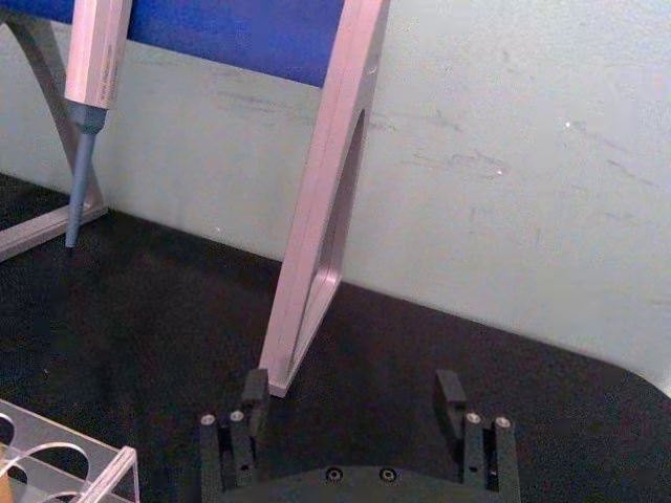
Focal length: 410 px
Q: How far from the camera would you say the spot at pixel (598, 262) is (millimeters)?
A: 377 mm
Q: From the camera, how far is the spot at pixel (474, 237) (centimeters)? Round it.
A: 39 cm
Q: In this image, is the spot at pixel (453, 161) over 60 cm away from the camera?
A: no
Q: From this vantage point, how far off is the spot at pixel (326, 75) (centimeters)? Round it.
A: 24 cm
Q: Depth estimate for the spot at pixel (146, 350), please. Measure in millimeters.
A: 310 mm
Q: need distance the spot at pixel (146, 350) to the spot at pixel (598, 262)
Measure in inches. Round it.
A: 16 in
